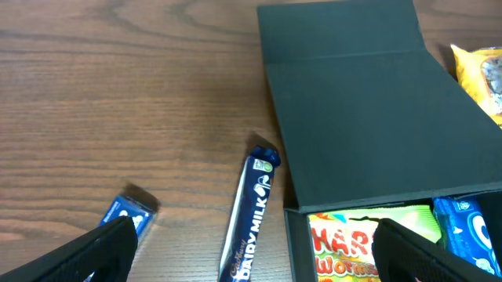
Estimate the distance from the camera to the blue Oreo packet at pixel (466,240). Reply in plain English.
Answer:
It's roughly 22.8 cm from the lens.
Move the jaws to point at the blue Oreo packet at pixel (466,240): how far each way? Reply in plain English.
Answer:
Shift it 19.3 cm right and 10.8 cm down.
